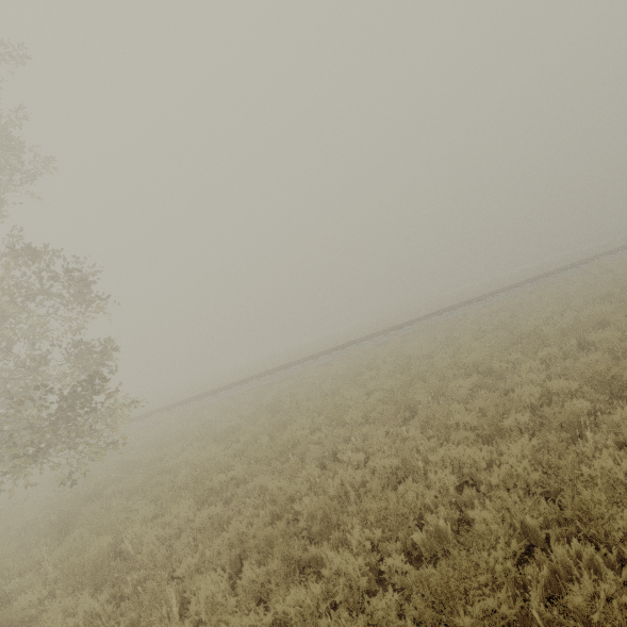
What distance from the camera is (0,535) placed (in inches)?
421

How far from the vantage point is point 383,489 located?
5.79 m

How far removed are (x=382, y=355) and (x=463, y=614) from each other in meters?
15.1

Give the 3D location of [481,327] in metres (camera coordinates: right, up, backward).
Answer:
(7.59, -0.67, -15.27)

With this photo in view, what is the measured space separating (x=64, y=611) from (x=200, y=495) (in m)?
2.72

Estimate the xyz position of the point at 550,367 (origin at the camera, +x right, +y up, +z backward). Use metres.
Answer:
(6.28, -1.46, -8.93)

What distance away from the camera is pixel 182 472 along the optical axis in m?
10.1

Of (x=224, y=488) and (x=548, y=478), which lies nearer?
(x=548, y=478)

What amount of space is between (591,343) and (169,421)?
19.9 m

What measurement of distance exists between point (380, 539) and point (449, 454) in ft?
6.41

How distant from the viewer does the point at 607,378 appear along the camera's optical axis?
656cm

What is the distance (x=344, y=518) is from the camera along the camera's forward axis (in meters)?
5.24

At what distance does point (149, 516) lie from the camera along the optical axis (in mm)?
7940

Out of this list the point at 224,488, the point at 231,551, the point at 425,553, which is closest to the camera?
the point at 425,553

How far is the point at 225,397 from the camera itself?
2242cm

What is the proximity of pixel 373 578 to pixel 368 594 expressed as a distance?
0.20 metres

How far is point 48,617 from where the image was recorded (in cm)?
531

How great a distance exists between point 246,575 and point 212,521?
1.69m

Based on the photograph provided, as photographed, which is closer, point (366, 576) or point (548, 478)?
point (366, 576)

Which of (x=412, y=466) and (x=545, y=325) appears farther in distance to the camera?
(x=545, y=325)

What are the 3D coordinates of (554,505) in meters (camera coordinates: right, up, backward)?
(3.02, -2.42, -4.24)

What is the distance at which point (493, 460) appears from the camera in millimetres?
5736

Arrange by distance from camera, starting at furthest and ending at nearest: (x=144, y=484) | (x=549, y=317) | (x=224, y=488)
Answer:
(x=549, y=317), (x=144, y=484), (x=224, y=488)
